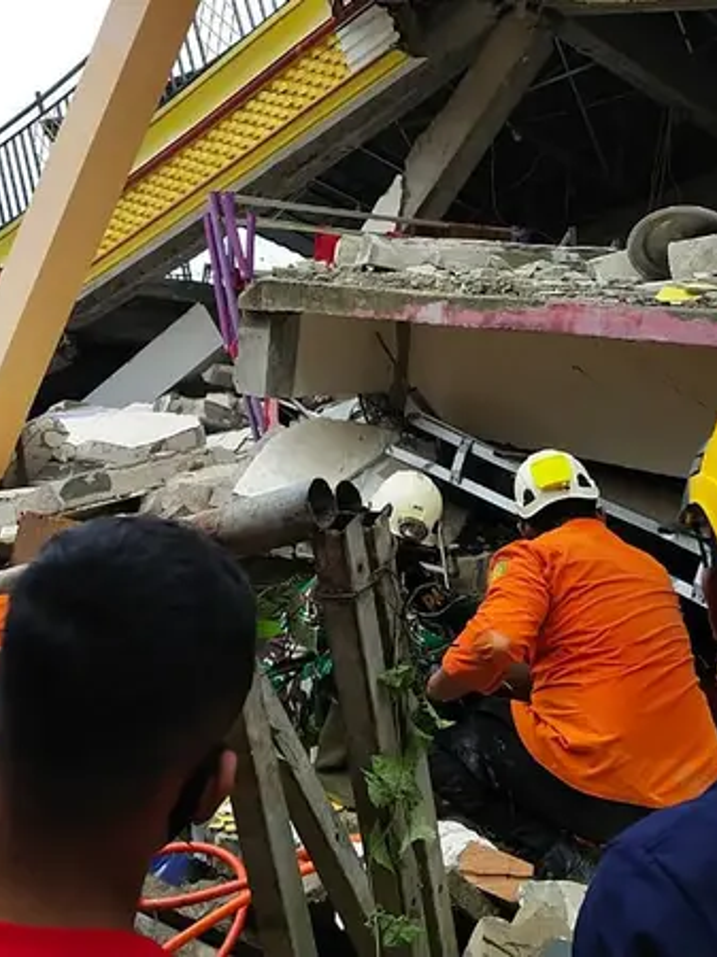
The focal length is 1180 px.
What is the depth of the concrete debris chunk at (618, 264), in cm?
574.2
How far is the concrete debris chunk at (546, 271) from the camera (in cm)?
567.2
